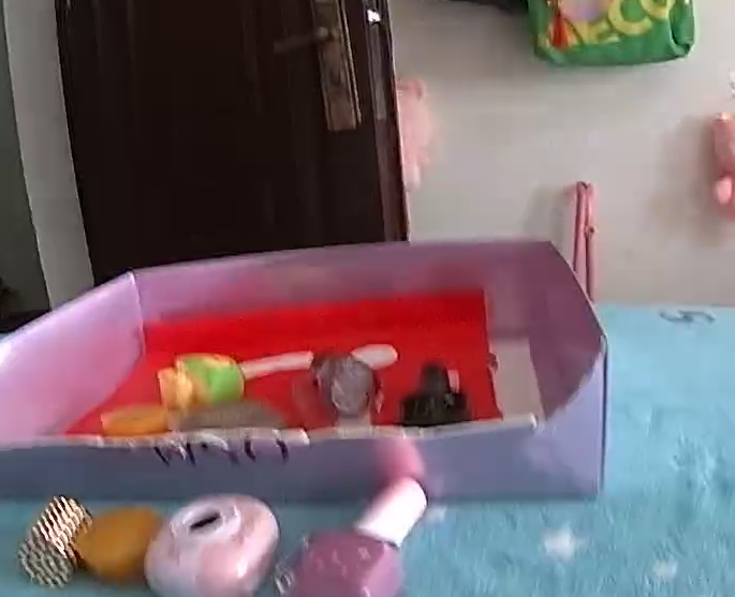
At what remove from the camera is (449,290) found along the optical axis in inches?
17.79

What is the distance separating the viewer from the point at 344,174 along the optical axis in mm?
1114

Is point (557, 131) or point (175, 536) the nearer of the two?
point (175, 536)

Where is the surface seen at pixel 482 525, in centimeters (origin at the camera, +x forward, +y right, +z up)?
(24.0, 4.5, -8.7)

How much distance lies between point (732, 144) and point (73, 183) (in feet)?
4.892

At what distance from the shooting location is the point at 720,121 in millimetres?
1200

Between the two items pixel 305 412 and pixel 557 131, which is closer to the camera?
pixel 305 412

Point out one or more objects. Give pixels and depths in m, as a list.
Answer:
- gold studded cylinder (52, 540): 0.223 m
- purple bottle (349, 583): 0.188 m
- shallow lilac box (268, 474): 0.259 m
- orange dome (118, 543): 0.224 m
- pale pink round case (212, 549): 0.205 m

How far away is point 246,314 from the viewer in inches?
18.44

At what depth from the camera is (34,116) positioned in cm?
152.3

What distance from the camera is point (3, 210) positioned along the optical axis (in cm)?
401.4

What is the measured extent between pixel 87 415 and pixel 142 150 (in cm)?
107.0

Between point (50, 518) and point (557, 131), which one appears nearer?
point (50, 518)

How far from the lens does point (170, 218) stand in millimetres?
1342

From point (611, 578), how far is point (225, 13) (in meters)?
1.178

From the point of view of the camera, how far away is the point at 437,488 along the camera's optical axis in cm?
25.4

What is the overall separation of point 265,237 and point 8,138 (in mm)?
3636

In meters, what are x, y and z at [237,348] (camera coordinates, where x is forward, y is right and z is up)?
(0.470, -0.094, -0.035)
